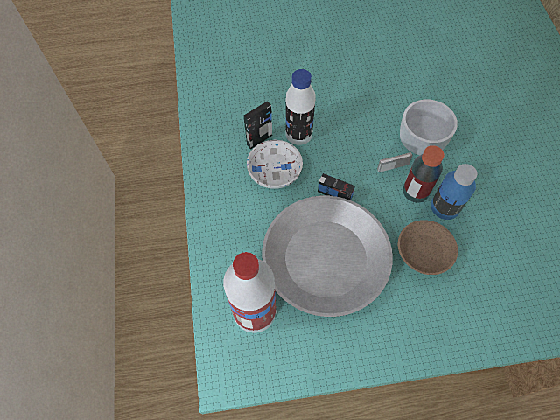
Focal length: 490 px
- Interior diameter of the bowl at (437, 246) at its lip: 8.7 centimetres
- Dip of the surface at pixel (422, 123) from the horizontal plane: 0 degrees
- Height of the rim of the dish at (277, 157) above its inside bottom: 1.8 centimetres
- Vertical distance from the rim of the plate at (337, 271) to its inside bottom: 2.3 centimetres
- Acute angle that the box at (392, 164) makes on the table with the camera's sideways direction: 16 degrees
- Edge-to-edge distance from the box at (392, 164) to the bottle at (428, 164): 2.9 centimetres
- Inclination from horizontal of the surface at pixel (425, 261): 0 degrees
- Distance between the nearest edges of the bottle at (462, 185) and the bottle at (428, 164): 0.7 centimetres
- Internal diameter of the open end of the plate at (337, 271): 19.2 centimetres
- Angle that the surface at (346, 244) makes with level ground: 0 degrees
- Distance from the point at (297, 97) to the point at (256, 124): 9.2 centimetres
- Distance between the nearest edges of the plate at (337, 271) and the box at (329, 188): 0.5 centimetres
